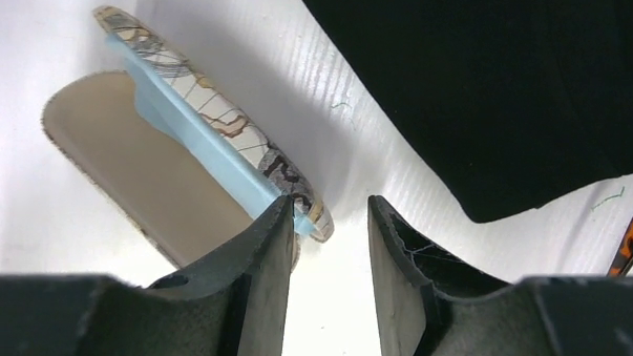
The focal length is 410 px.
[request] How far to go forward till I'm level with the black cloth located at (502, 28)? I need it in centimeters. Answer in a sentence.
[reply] Depth-wise, along the approach, the black cloth located at (502, 28) lies in front of the fingers by 6.6 cm.
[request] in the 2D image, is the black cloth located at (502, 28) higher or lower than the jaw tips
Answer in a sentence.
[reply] In the 2D image, the black cloth located at (502, 28) appears higher than the jaw tips.
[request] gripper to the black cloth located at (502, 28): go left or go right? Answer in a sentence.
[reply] The black cloth located at (502, 28) is positioned to the gripper's right.
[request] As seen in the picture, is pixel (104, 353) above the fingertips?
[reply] No.
